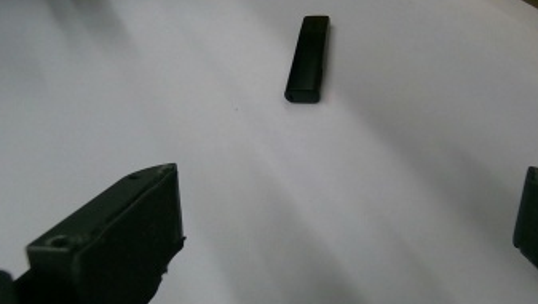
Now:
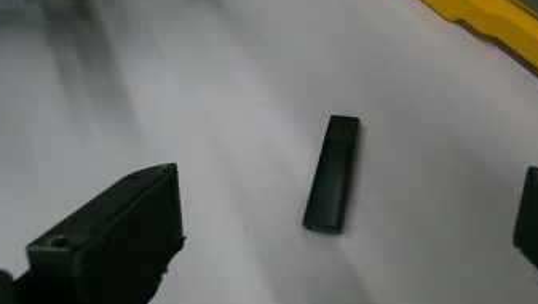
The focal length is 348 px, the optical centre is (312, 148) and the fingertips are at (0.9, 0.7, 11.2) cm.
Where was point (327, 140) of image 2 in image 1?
[302, 34]
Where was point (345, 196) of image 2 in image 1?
[320, 70]
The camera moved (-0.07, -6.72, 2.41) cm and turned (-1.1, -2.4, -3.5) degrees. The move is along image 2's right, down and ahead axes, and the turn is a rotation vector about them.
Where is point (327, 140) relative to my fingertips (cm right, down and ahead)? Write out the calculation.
Match in image 1: (302, 34)
Lens distortion: small
Corrected for the turn = (302, 34) rotated by (1.1, 2.4, 3.5) degrees = (324, 27)
Shift in y = 27 − 140 = -113 px
Pixels from centre = 27 − 148 = -121 px
Depth = (focal length × move down − pixels from centre × move ahead) ÷ shift = (348 × (-6.72) − (-121) × 2.41) ÷ (-113) = (-2338.56 − (-291.61)) ÷ (-113) = -2046.95 ÷ (-113) = 18.1 cm
Right of the camera = (x − centre x) × depth ÷ focal length = (327 − 312) × 18.1 ÷ 348 = 0.8 cm
Down from the camera = (y − centre y) × depth ÷ focal length = (140 − 148) × 18.1 ÷ 348 = -0.4 cm
From the fingertips = (right, down, depth) − fingertips = (0.8, -0.4, 18.1) − (0.9, 0.7, 11.2) = (-0.1, -1.1, 6.9) cm
Would the fingertips close on that exact spot? no
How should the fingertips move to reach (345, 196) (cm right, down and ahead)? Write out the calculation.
Match in image 1: (320, 70)
Lens distortion: small
Corrected for the turn = (320, 70) rotated by (1.1, 2.4, 3.5) degrees = (340, 64)
Shift in y = 64 − 196 = -132 px
Pixels from centre = 64 − 148 = -84 px
Depth = (focal length × move down − pixels from centre × move ahead) ÷ shift = (348 × (-6.72) − (-84) × 2.41) ÷ (-132) = (-2338.56 − (-202.44)) ÷ (-132) = -2136.12 ÷ (-132) = 16.2 cm
Right of the camera = (x − centre x) × depth ÷ focal length = (345 − 312) × 16.2 ÷ 348 = 1.5 cm
Down from the camera = (y − centre y) × depth ÷ focal length = (196 − 148) × 16.2 ÷ 348 = 2.2 cm
From the fingertips = (right, down, depth) − fingertips = (1.5, 2.2, 16.2) − (0.9, 0.7, 11.2) = (0.6, 1.5, 5.0) cm
Would the fingertips close on that exact spot? no
